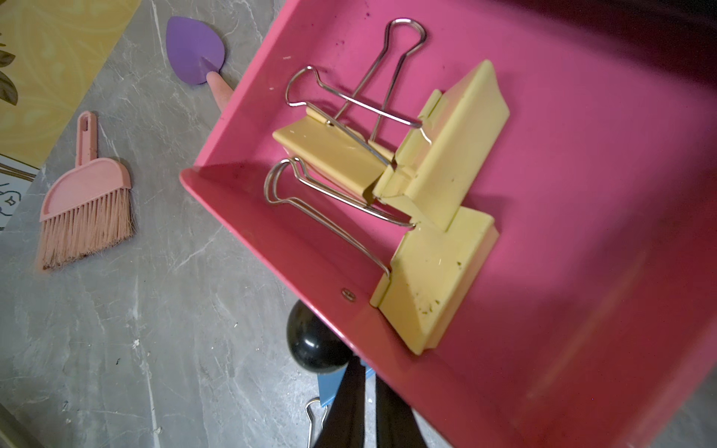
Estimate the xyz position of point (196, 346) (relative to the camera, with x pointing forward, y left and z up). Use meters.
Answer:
(0.245, 0.166, -0.110)

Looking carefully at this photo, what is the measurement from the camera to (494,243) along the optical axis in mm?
94

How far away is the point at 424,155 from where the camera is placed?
8.6 cm

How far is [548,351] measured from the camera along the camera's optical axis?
0.09 m

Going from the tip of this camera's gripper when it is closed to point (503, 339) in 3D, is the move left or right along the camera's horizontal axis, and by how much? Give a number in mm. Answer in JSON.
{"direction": "right", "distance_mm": 51}

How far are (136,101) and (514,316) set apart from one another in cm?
47.3

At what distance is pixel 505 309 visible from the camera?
96mm

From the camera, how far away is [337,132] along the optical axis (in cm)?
11.9

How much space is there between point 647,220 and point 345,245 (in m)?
0.11

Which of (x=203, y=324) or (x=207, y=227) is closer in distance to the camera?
(x=203, y=324)

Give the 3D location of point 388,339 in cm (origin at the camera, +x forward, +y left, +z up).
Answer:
(9.2, -0.8, -3.9)

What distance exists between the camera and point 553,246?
0.297 ft

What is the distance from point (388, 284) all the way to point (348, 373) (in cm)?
3.4

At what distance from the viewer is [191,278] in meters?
0.26

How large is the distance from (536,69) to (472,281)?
3.08 inches

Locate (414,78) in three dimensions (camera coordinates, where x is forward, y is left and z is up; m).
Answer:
(0.113, -0.022, 0.061)

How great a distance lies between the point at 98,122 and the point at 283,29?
1.339 ft

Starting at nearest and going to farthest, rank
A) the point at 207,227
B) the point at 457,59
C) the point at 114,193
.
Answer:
the point at 457,59 → the point at 207,227 → the point at 114,193

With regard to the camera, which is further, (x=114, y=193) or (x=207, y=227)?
(x=114, y=193)

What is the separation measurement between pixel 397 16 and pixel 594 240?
0.12m

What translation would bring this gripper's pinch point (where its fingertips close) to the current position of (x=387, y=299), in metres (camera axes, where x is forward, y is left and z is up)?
(0.005, -0.008, 0.023)

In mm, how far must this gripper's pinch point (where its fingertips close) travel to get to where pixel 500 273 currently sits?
61

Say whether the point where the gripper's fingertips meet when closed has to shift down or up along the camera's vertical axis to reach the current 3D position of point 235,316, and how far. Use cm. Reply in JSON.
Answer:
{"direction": "down", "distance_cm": 3.2}

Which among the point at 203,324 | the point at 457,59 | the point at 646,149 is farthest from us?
the point at 203,324

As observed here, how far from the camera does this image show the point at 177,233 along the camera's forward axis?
27.8cm

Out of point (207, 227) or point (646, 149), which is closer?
point (646, 149)

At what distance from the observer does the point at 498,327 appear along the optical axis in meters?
0.10
